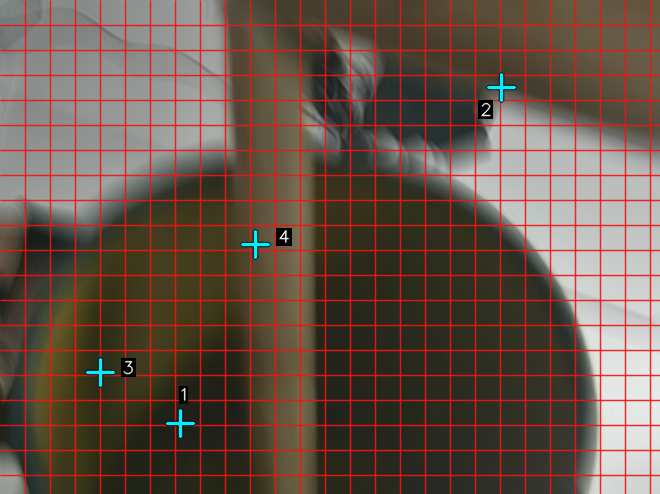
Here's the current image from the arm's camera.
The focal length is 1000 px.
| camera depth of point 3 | 16 centimetres. |
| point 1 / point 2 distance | 11 centimetres. |
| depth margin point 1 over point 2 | 8 centimetres. |
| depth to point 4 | 13 centimetres. |
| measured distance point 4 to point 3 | 5 centimetres. |
